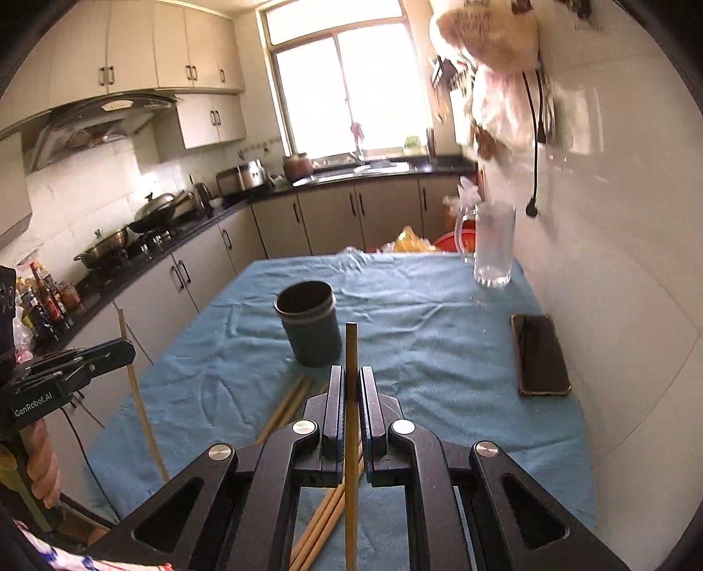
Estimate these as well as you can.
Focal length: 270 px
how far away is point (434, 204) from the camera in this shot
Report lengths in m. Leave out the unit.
1.39

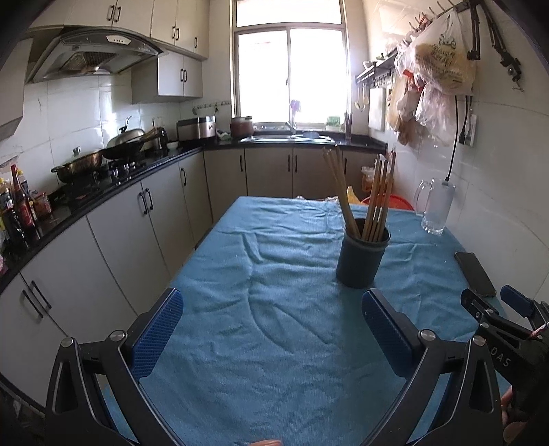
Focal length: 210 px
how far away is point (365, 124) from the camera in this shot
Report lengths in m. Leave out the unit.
1.66

